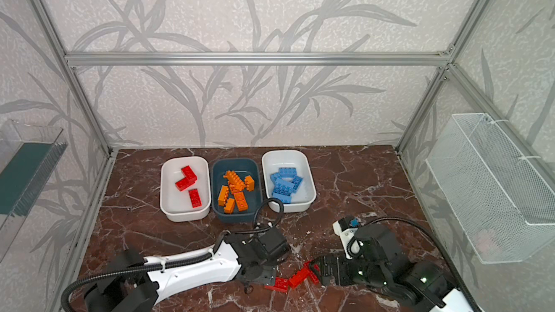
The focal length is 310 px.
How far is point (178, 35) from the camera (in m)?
0.922
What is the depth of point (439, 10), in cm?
87.4
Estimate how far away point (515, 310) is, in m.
0.769
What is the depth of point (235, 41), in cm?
93.8
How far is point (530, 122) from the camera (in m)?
0.729
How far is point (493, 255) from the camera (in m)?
0.723
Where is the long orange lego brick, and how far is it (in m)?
(233, 180), 1.081 m
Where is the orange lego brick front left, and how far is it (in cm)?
(241, 202), 104.6 cm
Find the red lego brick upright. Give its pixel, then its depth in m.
(190, 179), 1.091 m
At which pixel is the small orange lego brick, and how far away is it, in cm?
(248, 182), 106.9 cm
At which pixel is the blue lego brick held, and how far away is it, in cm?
(284, 172), 113.2 cm
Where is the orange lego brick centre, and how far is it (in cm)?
(228, 209), 101.5 cm
